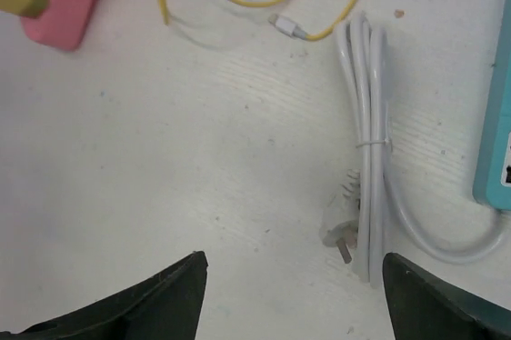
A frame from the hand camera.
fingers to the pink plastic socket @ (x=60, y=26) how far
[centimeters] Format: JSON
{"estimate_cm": 28}
